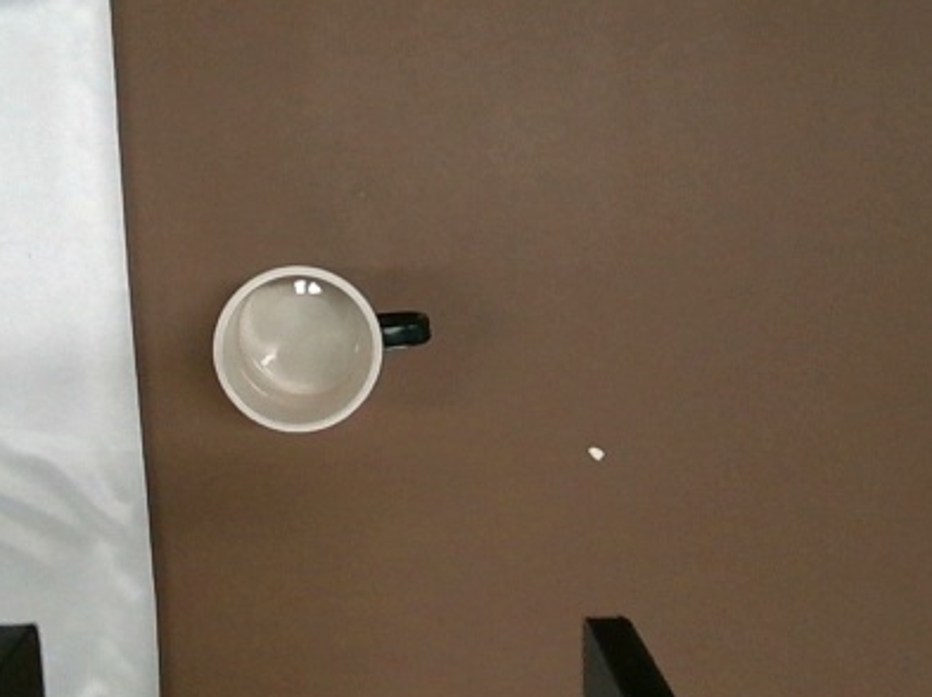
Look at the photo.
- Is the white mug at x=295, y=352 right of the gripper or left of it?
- Left, judging by the image.
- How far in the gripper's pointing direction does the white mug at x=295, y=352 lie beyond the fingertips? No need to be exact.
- About 44cm along the axis.
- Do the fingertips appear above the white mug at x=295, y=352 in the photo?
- No.
